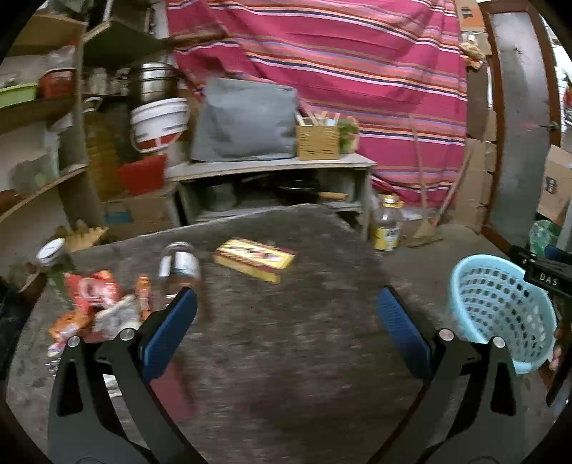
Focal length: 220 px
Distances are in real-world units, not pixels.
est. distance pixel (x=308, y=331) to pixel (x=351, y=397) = 9.5 centimetres
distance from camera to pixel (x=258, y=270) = 31.4 centimetres
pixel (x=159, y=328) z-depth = 6.9 centimetres
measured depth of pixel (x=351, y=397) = 15.2 centimetres
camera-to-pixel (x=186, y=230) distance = 44.9 centimetres
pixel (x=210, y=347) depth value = 21.4 centimetres
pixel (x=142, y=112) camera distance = 74.0 centimetres
